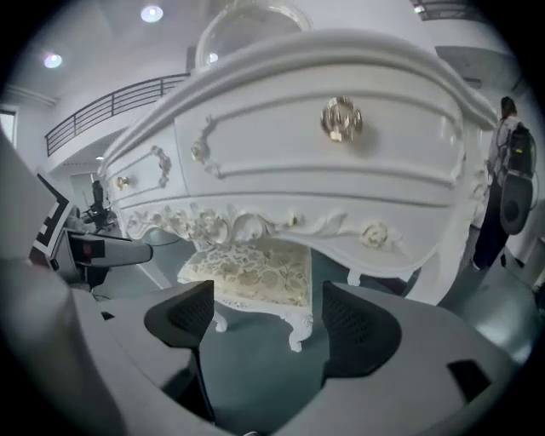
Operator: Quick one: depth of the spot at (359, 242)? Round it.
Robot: around 13 centimetres
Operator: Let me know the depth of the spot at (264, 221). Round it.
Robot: around 16 centimetres
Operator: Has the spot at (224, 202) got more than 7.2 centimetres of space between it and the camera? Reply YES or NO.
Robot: YES
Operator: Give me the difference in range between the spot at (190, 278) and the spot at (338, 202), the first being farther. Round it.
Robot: around 17 centimetres
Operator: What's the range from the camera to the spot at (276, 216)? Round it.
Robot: around 16 centimetres
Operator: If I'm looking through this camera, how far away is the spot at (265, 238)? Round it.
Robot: around 17 centimetres
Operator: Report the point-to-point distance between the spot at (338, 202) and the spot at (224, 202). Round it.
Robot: around 14 centimetres
